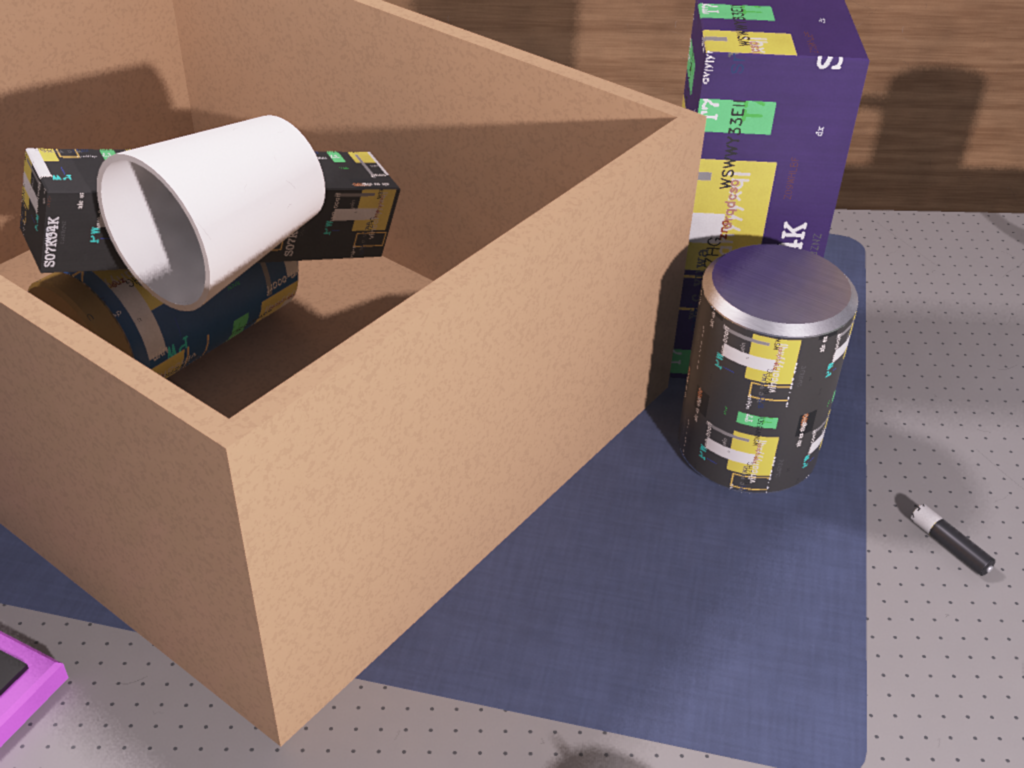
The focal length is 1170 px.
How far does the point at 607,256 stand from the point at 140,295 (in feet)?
0.80

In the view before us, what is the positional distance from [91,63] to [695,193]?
39.8 cm

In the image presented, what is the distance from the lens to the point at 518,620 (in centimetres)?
54.0

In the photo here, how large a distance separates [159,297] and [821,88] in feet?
1.08

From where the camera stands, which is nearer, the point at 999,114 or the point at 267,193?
the point at 267,193

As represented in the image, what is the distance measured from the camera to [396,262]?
2.473ft

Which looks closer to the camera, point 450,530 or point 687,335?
point 450,530

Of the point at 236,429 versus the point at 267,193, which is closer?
the point at 236,429

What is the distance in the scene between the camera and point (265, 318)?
0.71 metres

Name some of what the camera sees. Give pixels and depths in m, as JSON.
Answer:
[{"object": "battery", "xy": [953, 540], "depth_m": 0.573}, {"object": "box", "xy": [766, 131], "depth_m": 0.573}]

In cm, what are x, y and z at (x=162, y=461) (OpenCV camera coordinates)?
(-12.4, 2.7, 41.5)

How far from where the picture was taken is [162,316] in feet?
2.00

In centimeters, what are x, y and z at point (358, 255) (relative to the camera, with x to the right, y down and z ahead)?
(-8.6, -7.2, 65.8)

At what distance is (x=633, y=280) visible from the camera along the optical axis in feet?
1.88

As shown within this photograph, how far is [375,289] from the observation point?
0.73 m

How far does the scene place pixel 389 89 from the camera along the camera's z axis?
0.68 m

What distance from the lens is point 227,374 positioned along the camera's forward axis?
66.5 centimetres

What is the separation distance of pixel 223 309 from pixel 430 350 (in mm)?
228
